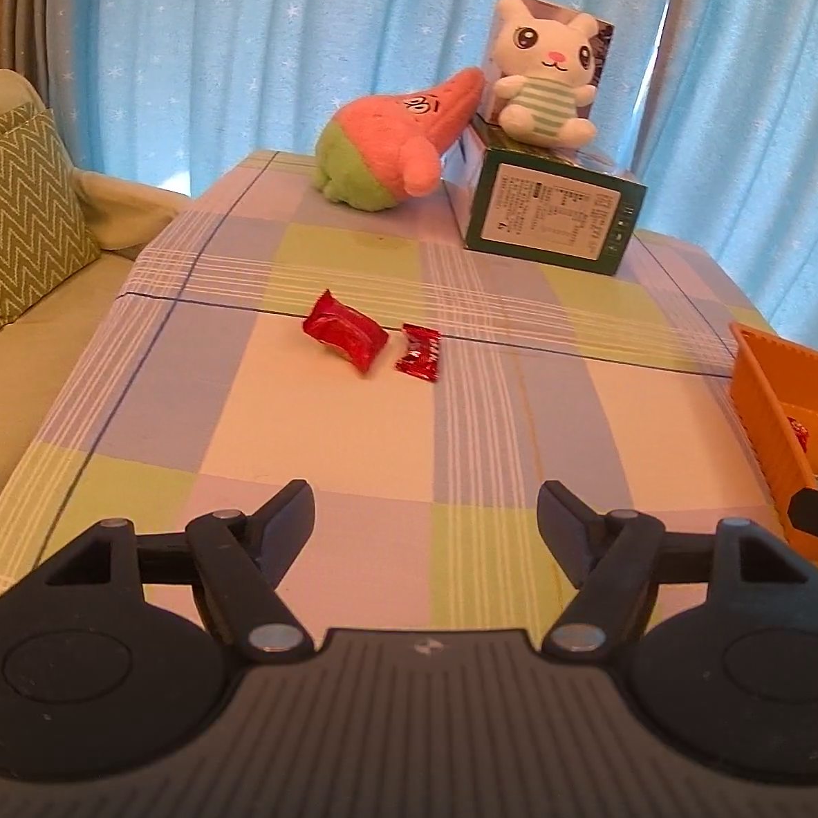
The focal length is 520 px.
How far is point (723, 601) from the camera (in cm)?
6.1
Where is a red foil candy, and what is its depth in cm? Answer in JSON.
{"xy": [331, 322], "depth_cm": 38.5}
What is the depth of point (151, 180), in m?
1.110
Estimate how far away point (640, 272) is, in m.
0.665
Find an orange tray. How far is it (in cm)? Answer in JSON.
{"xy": [781, 378], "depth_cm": 47.9}
